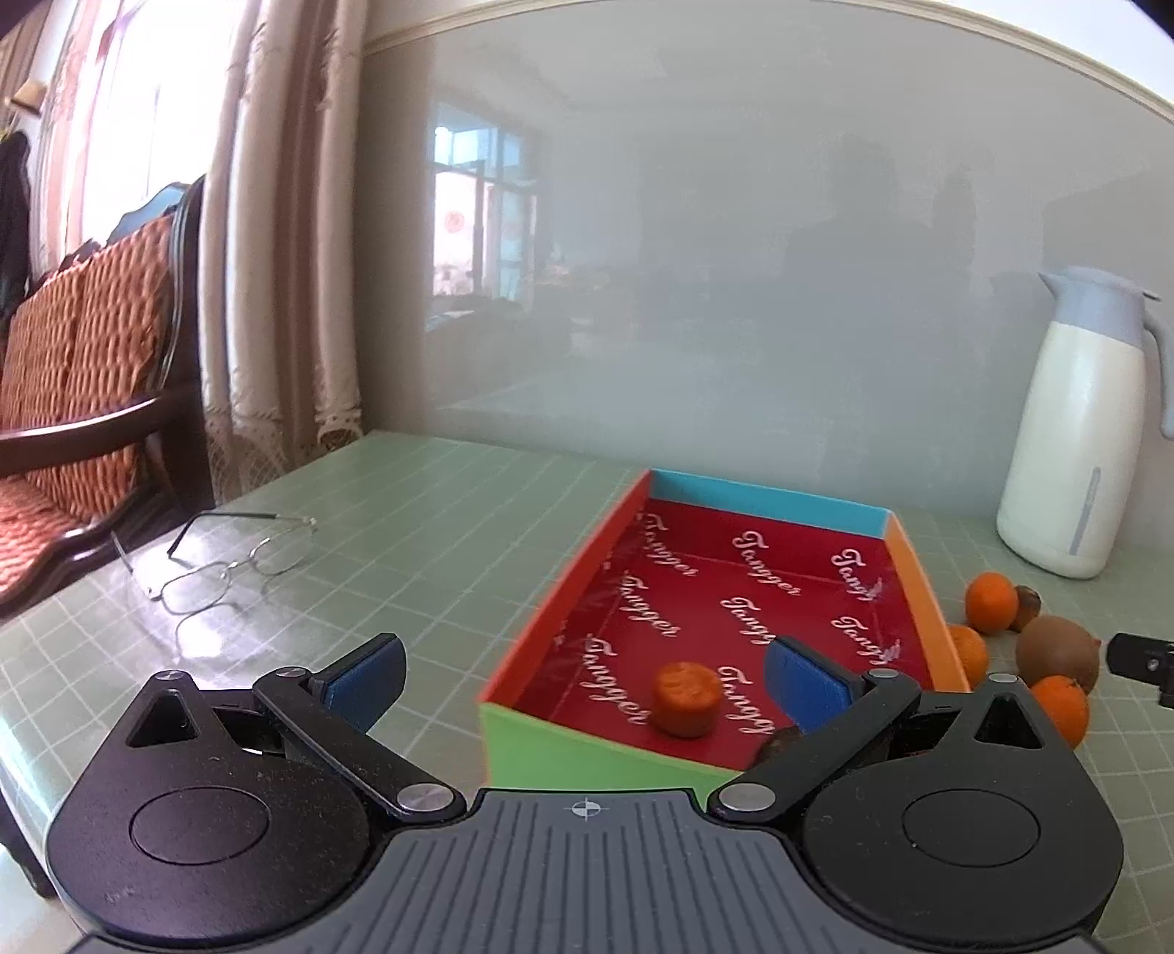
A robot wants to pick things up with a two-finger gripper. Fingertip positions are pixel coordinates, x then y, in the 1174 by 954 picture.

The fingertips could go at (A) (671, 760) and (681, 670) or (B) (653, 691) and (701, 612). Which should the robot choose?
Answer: A

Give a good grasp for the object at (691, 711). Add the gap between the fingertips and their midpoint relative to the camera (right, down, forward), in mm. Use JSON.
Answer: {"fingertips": [[624, 701], [742, 721]], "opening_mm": 51, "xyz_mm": [41, 87, 221]}

